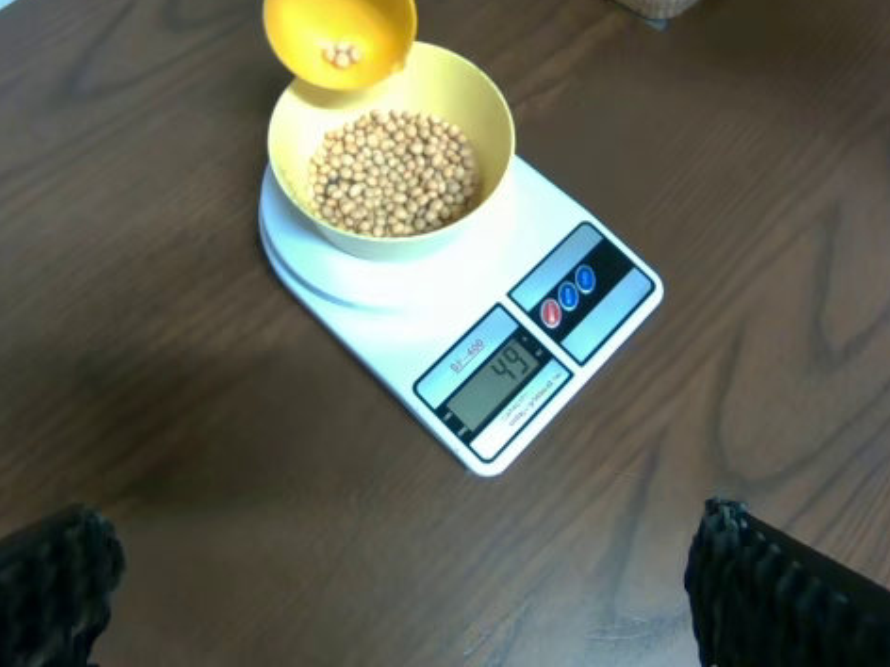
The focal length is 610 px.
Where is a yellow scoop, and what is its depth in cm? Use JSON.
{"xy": [317, 17], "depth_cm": 27.0}
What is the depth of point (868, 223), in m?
0.370
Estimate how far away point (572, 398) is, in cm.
32.9
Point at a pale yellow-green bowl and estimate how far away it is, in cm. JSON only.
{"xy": [438, 85], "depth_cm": 32.4}
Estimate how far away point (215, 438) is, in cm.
32.2
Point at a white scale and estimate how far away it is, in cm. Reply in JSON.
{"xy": [485, 326], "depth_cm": 32.3}
